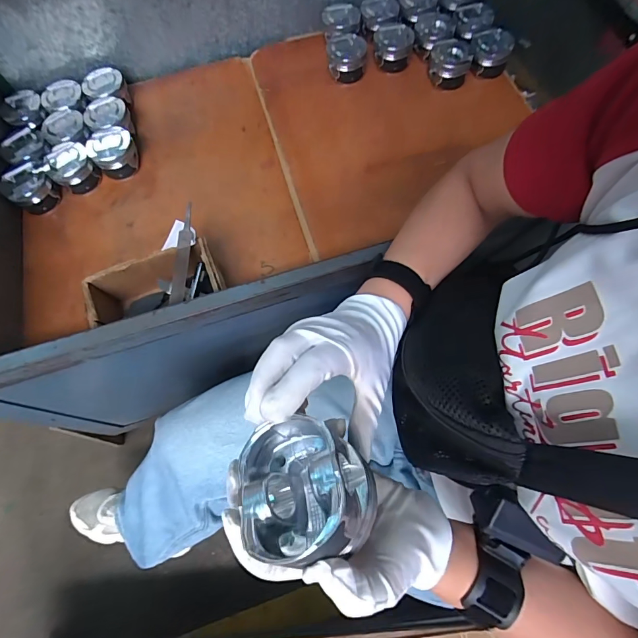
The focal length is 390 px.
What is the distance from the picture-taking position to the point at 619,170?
22.9cm

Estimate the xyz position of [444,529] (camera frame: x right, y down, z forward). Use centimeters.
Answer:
(9.1, 15.3, 28.2)

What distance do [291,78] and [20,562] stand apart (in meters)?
1.29

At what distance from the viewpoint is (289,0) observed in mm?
813

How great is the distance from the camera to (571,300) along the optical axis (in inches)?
9.82

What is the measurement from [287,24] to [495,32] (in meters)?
0.44

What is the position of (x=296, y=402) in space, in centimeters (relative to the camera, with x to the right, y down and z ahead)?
(-1.4, 5.3, 24.8)

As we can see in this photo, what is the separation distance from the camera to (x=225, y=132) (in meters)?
0.77

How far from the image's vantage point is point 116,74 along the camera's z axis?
789mm

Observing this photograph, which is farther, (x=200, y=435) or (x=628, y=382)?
(x=200, y=435)

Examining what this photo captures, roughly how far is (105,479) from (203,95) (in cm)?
96.2

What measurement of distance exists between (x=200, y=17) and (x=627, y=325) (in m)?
0.94

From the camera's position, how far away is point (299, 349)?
0.27m

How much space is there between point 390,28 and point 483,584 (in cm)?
95.7

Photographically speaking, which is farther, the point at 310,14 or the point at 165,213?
the point at 310,14

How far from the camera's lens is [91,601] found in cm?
90.3

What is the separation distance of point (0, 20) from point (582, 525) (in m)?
1.08

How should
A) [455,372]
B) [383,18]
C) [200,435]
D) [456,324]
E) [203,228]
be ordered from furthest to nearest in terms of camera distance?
[383,18] → [203,228] → [200,435] → [456,324] → [455,372]

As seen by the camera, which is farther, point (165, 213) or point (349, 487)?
point (165, 213)

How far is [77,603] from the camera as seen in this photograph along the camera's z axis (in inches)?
35.74

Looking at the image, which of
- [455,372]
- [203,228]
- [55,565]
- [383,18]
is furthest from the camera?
[55,565]

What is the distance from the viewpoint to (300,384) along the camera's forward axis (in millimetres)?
251

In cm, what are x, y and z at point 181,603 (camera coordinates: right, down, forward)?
(-31.7, 65.5, 89.8)
